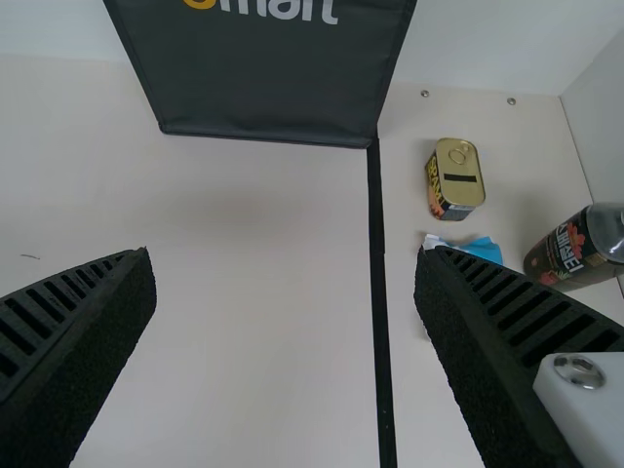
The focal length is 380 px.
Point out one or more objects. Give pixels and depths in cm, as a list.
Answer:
- tin (456,180): 46.9 cm
- dark bottle (574,249): 38.9 cm

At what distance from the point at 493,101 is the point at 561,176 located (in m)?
0.152

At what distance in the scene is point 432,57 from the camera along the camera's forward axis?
1.809ft

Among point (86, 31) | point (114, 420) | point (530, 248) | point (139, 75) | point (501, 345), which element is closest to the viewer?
point (501, 345)

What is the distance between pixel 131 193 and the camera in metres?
0.482

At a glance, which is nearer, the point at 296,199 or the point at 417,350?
the point at 417,350

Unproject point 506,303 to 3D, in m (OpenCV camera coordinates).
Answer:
(0.044, 0.016, 0.086)

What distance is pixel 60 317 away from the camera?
8.1cm

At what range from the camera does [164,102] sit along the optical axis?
48.0cm

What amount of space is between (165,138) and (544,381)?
538 mm

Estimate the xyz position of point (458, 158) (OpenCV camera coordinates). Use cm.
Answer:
(18.5, -9.5, 48.4)

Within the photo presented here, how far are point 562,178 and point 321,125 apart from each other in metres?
0.351

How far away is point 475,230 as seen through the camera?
0.494 metres

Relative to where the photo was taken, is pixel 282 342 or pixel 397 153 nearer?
pixel 282 342

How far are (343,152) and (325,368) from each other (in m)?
0.284

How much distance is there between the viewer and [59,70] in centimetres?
55.6

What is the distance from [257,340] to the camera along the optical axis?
0.419m

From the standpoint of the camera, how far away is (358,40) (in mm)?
388
